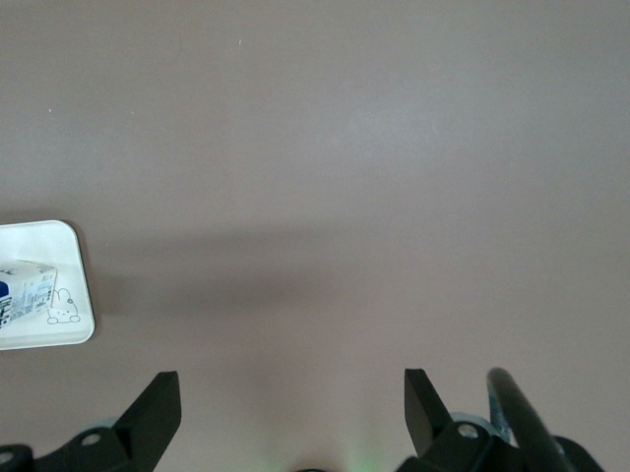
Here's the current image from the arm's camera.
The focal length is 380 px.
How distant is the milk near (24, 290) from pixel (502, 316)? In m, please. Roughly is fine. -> I get 0.76 metres.
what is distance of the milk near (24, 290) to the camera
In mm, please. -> It's roughly 569 millimetres from the lens.
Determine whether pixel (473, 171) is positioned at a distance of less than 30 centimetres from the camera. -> nope
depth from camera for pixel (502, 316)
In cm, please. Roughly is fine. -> It's about 64 centimetres away.
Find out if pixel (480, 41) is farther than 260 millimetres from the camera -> yep
